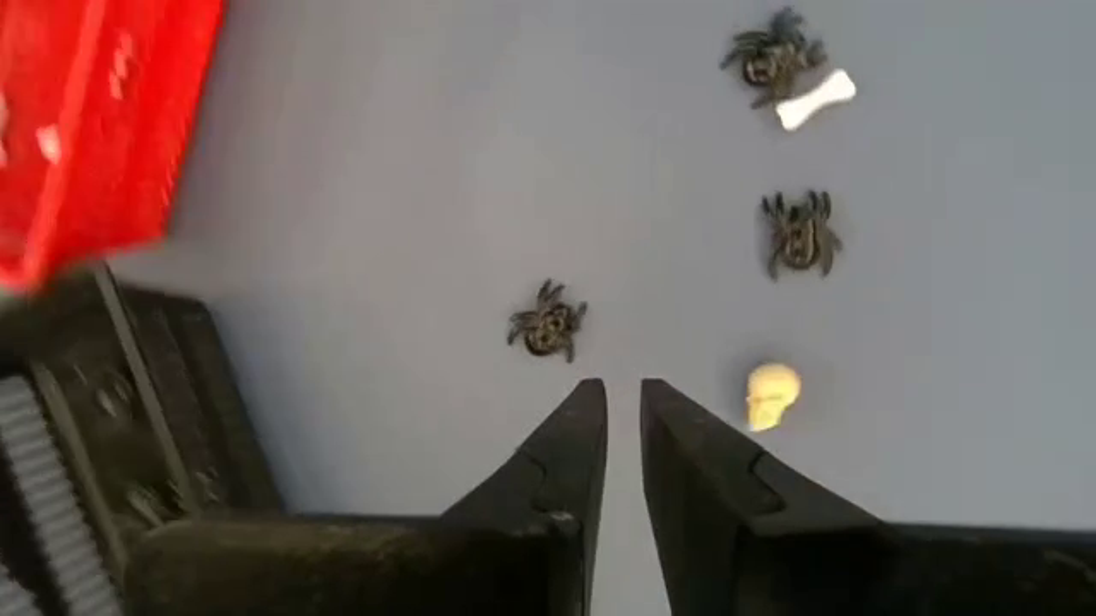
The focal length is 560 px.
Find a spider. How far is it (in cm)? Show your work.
Location: (550, 324)
Endpoints: (537, 355), (556, 286)
Apparent size = sqrt((556 - 537)**2 + (355 - 286)**2) = 72 px
True size ~ 2.7 cm
Depth = focal length * true size / apparent size = 560 * 2.7 / 72 = 21.0 cm
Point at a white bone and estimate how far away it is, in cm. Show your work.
Location: (834, 91)
Endpoints: (779, 119), (850, 81)
Apparent size = sqrt((850 - 779)**2 + (119 - 81)**2) = 81 px
True size ~ 2.6 cm
Depth = focal length * true size / apparent size = 560 * 2.6 / 81 = 18.0 cm
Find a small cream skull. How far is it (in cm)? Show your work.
Location: (774, 385)
Endpoints: (774, 365), (774, 426)
Apparent size = 426 - 365 = 61 px
True size ~ 2.2 cm
Depth = focal length * true size / apparent size = 560 * 2.2 / 61 = 20.2 cm
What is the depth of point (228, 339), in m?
0.23
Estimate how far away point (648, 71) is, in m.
0.20
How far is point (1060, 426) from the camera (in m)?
0.19
